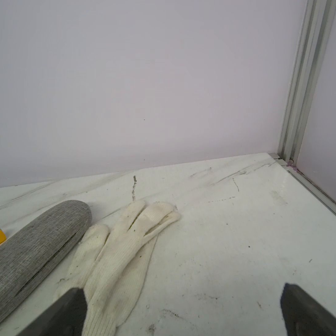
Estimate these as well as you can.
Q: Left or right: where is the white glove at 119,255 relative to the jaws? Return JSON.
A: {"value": "left"}
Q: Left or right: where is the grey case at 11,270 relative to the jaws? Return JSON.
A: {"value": "left"}
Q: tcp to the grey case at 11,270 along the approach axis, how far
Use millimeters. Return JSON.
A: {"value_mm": 77}
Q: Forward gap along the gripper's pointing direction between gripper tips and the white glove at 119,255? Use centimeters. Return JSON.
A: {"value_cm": 10.2}
